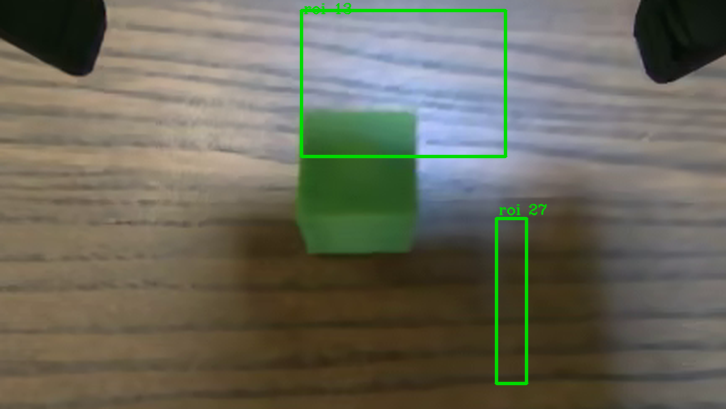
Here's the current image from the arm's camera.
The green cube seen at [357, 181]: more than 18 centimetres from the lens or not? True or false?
False
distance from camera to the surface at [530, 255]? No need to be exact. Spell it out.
Fourteen centimetres
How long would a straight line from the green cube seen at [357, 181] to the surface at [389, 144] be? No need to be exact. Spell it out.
One centimetre
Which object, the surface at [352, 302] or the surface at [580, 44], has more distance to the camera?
The surface at [580, 44]
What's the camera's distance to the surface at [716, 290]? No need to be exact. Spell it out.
Fourteen centimetres
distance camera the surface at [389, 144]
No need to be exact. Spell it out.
Twelve centimetres
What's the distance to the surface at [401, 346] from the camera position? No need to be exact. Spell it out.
Thirteen centimetres
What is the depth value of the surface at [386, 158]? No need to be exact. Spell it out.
Twelve centimetres
